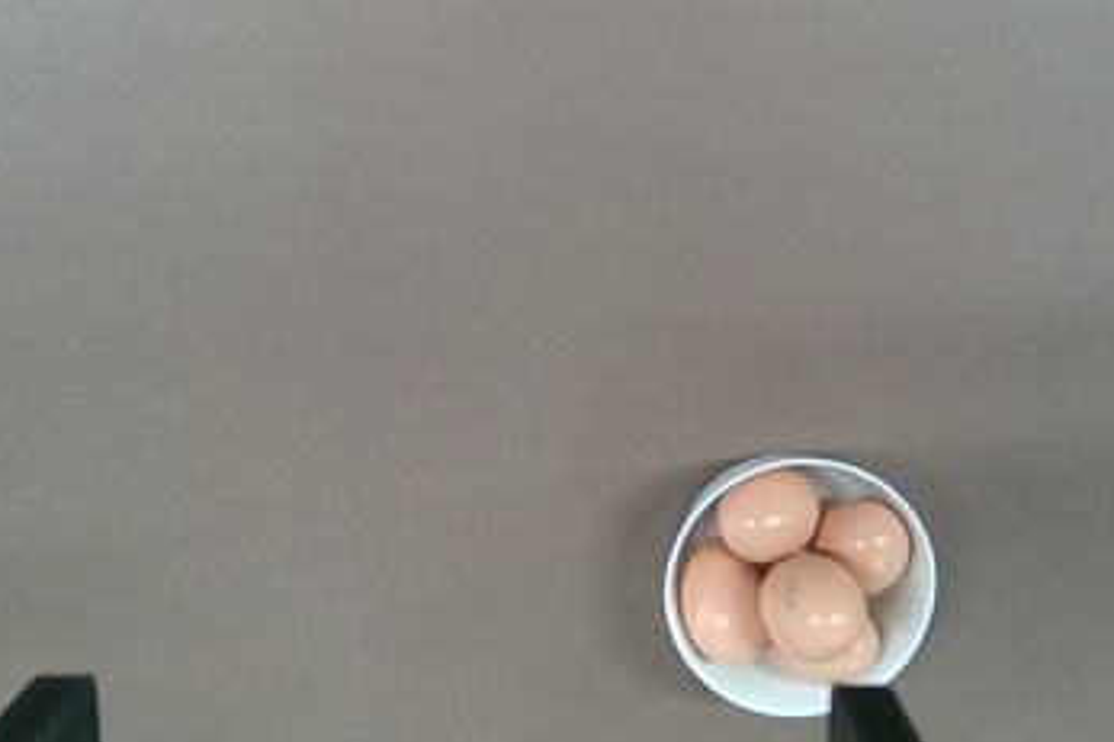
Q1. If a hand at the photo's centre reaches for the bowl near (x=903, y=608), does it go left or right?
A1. Right.

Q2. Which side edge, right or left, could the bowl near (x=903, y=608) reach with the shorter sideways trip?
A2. Right.

